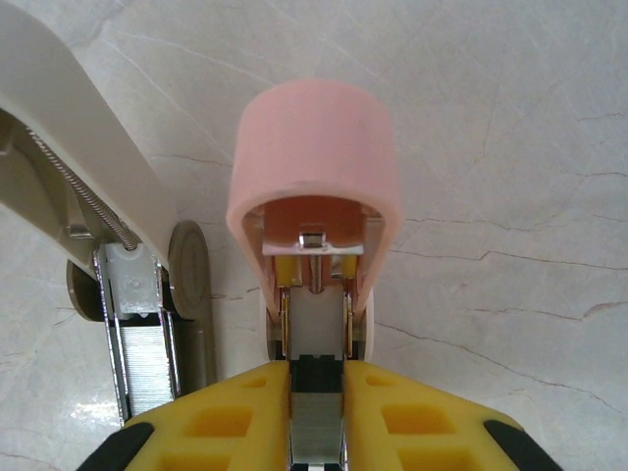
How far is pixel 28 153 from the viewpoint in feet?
0.23

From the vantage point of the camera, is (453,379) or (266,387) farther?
(453,379)

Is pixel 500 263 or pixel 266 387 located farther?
pixel 500 263

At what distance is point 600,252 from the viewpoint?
111 millimetres

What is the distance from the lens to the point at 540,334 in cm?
11.3

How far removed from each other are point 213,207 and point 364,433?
0.08 metres

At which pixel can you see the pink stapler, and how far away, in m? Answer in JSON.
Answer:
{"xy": [314, 137], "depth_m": 0.042}

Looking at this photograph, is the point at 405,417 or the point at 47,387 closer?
the point at 405,417

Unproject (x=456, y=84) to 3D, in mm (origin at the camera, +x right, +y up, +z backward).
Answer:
(42, 43, -109)

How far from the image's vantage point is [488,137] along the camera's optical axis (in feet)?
0.36

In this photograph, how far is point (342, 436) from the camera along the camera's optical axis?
0.327ft

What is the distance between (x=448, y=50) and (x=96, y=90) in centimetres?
9.2

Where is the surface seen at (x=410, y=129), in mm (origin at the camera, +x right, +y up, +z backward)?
(29, 31, -110)

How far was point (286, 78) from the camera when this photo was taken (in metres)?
0.11

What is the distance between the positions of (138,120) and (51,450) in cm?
10.7

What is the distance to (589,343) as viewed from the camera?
0.371 feet

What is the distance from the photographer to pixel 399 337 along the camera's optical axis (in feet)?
0.38
